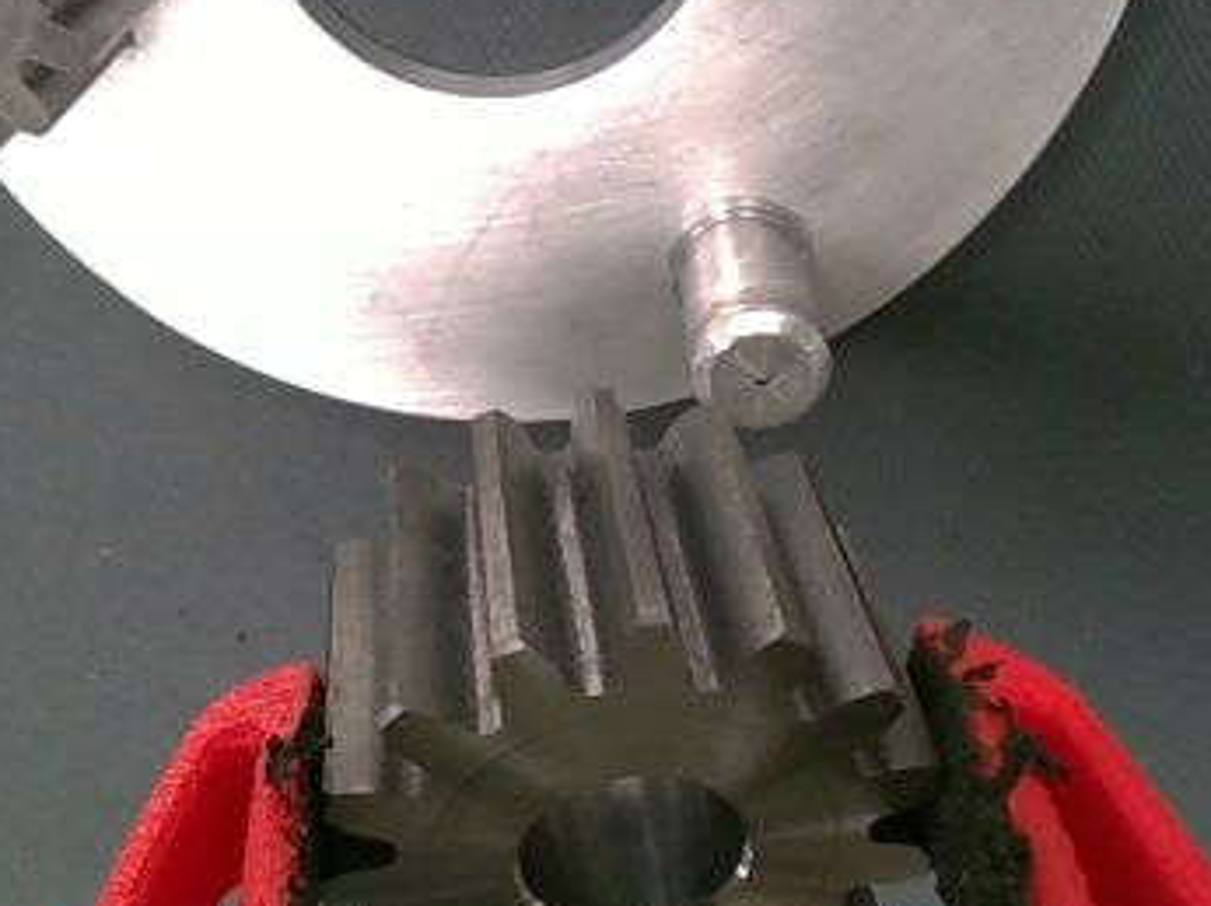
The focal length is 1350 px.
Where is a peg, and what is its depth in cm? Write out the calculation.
Pixel: (740, 309)
Opposite edges: (682, 325), (817, 304)
Apparent size = √((817 - 682)² + (325 - 304)²) = 137 px
True size ≈ 1.4 cm
Depth = focal length × true size / apparent size = 1350 × 1.4 / 137 = 13.8 cm
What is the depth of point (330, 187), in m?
0.155
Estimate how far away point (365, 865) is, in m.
0.090
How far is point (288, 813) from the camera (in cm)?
7.9
